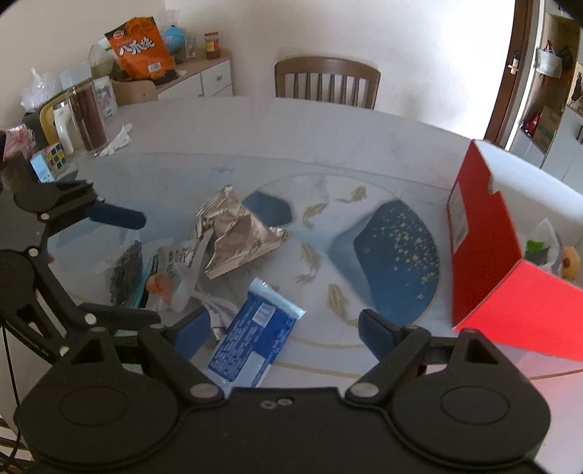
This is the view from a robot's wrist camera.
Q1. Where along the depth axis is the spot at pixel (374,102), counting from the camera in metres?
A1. I'd estimate 1.032m.

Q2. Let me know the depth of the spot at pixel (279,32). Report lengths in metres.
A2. The spot at pixel (279,32) sits about 0.926m away.

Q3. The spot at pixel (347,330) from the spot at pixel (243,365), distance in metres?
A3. Around 0.093m, point to point.

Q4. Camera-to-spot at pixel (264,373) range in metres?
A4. About 0.190m from the camera.

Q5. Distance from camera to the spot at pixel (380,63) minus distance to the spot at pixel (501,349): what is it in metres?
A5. The spot at pixel (380,63) is farther by 0.745m.

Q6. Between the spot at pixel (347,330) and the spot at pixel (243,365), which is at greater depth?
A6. The more distant is the spot at pixel (347,330).

